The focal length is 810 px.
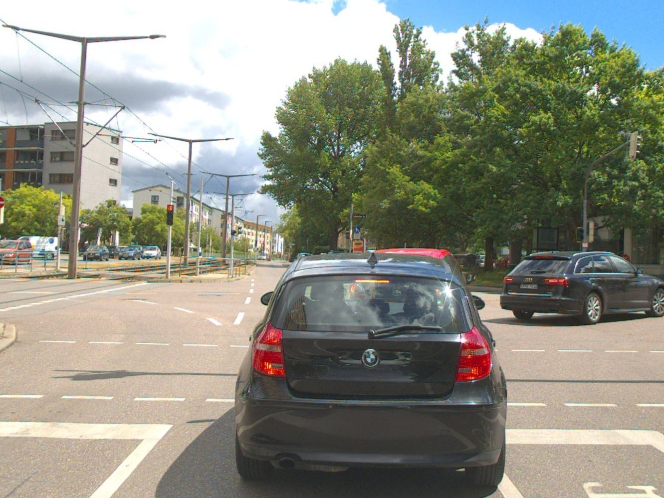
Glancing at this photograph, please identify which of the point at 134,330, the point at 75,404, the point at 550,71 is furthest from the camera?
the point at 550,71

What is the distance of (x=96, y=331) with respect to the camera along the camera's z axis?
13.4m

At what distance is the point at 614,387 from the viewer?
341 inches

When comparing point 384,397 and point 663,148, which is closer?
point 384,397

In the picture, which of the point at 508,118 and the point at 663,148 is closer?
the point at 663,148

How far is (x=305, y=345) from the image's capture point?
15.3ft

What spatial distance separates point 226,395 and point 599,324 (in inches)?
411

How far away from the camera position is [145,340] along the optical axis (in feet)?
40.2

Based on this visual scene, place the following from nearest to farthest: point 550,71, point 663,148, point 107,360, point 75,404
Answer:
point 75,404, point 107,360, point 663,148, point 550,71

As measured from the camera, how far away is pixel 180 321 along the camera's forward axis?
1547 centimetres

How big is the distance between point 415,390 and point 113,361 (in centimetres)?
656

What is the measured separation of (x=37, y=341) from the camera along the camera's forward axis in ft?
39.1

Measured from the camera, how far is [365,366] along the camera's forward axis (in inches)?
178

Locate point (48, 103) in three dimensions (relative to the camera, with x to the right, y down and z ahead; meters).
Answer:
(-11.80, -5.78, 33.64)

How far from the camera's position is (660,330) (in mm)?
14919

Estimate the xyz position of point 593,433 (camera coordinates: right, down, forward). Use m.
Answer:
(2.12, 1.43, 6.53)

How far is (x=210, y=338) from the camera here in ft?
42.3

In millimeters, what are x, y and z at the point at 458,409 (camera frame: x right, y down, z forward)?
(730, 878, 4627)

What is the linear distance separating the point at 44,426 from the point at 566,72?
3718 centimetres

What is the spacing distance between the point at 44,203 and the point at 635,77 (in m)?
52.6

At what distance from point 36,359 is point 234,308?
961cm

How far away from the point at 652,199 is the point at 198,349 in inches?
1146

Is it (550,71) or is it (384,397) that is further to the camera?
(550,71)
